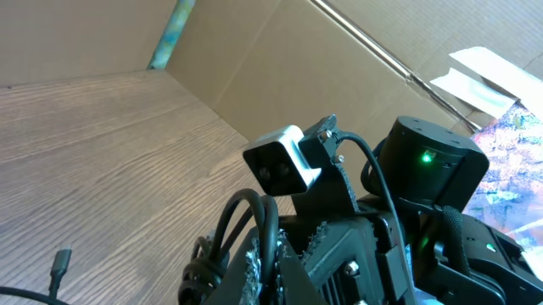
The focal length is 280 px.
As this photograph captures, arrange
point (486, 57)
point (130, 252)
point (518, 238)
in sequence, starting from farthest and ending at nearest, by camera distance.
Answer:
1. point (518, 238)
2. point (486, 57)
3. point (130, 252)

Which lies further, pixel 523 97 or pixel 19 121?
pixel 523 97

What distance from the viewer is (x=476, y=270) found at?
0.627ft

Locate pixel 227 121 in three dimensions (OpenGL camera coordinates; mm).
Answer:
(-144, 102, -895)

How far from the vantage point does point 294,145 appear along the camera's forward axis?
17.2cm

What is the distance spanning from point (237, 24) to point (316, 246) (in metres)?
0.766

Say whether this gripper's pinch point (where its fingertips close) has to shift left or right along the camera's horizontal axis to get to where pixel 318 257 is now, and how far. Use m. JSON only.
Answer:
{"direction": "right", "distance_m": 0.023}

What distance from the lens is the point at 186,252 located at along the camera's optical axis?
0.487 metres

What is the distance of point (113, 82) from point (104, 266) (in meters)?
0.494

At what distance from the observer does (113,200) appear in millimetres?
477

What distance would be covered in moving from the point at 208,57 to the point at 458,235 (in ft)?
2.642

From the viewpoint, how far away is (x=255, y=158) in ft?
0.603

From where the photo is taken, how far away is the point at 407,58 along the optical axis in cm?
67.0

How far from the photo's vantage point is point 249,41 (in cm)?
78.2

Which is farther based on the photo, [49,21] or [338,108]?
[338,108]

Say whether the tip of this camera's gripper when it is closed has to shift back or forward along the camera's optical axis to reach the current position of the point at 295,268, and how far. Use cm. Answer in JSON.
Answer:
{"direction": "back", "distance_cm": 2.6}

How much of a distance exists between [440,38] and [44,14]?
81.2 centimetres

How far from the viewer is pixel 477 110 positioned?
65.9 centimetres

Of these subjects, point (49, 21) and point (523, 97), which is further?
point (523, 97)

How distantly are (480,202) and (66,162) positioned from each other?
974 millimetres

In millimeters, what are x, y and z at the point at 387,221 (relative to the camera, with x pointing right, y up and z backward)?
(66, -40, -158)

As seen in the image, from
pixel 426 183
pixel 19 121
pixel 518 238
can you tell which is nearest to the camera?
pixel 426 183

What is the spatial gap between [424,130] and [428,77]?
0.561 meters

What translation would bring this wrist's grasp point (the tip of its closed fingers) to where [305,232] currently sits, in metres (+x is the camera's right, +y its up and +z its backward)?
(0.022, -0.018, -0.085)

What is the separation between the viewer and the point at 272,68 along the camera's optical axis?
78.6 centimetres

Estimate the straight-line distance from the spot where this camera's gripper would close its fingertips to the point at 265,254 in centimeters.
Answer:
1.5

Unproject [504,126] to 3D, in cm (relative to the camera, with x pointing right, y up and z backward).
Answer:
(56.8, 6.5, -66.7)
